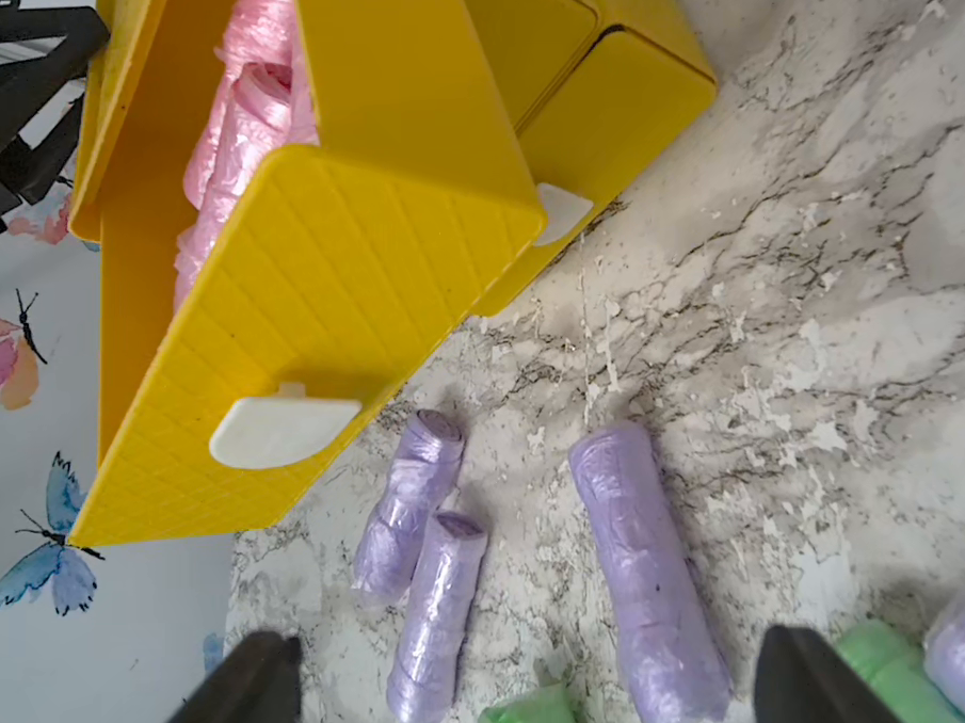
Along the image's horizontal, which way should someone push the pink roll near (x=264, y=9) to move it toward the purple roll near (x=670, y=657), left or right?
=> right
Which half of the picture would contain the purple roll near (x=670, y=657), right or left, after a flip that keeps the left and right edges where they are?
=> right
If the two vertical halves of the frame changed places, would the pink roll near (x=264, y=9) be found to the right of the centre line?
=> yes
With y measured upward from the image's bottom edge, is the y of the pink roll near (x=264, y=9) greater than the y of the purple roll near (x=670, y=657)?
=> yes
